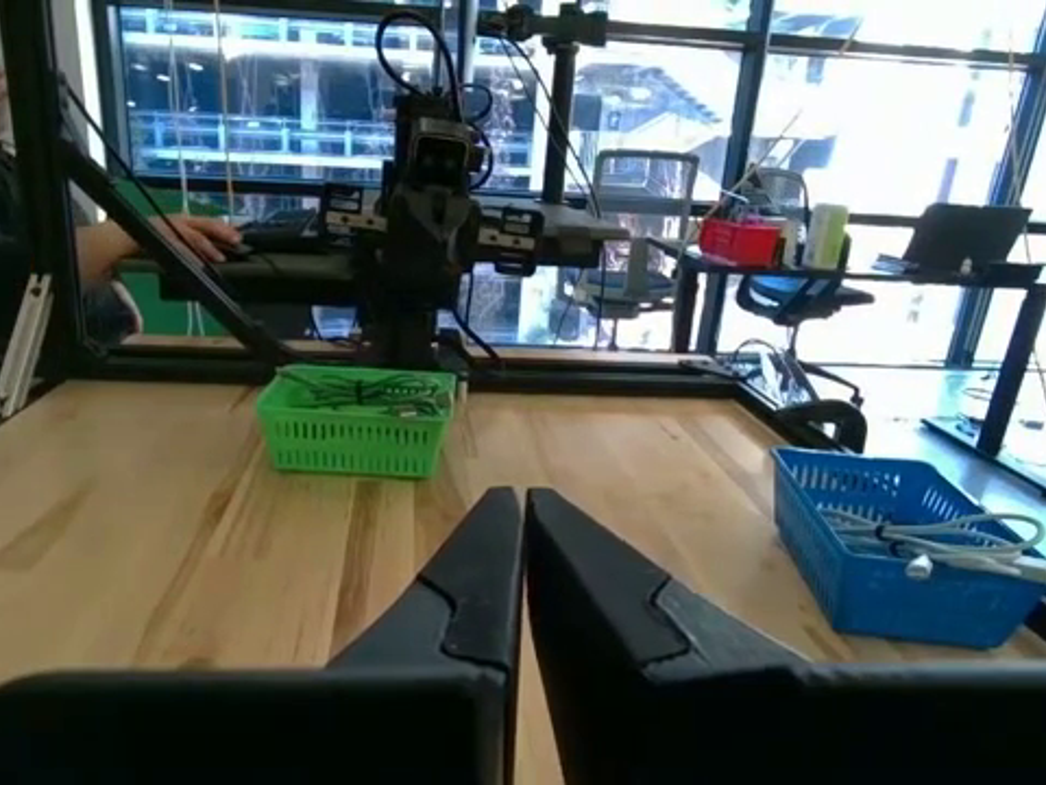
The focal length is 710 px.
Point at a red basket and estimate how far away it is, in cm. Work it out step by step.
Pixel: (742, 243)
Edge pixels: (700, 239), (777, 248)
Size in pixels = sqrt((777 - 700)^2 + (248 - 239)^2) = 78 px
Actual size ≈ 26.2 cm
Distance from the camera = focal length * actual size / size in pixels = 710 * 26.2 / 78 = 238.5 cm
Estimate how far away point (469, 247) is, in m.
0.576
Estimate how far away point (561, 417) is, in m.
0.708
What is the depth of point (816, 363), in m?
3.694
